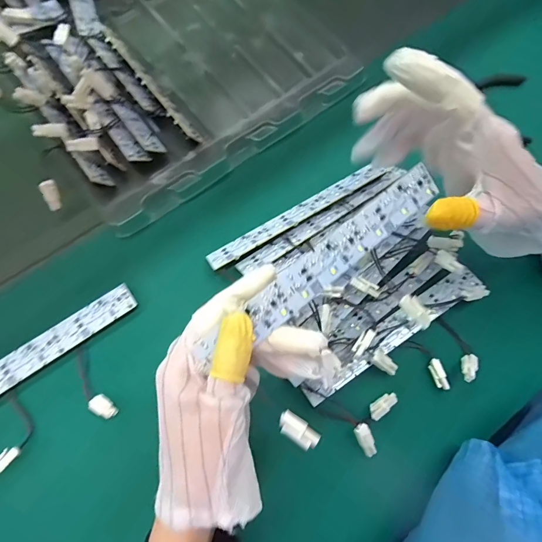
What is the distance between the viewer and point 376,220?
0.727 ft

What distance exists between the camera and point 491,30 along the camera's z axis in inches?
18.24

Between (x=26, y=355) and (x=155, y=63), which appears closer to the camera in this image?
(x=26, y=355)

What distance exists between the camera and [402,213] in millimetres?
226

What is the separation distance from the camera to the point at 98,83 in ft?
0.99

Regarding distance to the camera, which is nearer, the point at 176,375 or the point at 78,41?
the point at 176,375

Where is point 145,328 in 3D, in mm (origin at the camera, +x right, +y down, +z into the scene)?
(-126, 57, 341)

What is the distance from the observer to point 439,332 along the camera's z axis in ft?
1.04

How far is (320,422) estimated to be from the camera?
32.2 centimetres

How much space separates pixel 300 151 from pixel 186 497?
0.32 meters

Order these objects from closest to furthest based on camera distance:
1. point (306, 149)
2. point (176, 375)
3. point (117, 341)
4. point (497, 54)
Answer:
1. point (176, 375)
2. point (117, 341)
3. point (306, 149)
4. point (497, 54)

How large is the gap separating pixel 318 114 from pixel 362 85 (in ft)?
0.20

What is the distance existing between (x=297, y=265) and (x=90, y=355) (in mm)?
206

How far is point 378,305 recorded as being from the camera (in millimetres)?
304

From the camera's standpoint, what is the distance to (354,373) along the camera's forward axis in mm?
289

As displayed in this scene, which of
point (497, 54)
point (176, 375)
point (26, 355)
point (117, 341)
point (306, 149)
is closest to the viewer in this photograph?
point (176, 375)

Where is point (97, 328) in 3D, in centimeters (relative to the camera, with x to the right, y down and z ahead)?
(-14.7, 4.9, 28.8)

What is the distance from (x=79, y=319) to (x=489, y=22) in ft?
2.02

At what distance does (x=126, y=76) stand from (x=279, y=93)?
6.42 inches

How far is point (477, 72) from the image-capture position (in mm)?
507

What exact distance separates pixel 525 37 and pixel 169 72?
18.10 inches

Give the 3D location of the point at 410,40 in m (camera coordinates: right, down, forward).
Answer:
(0.215, -0.354, 0.521)

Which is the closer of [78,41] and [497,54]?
[78,41]
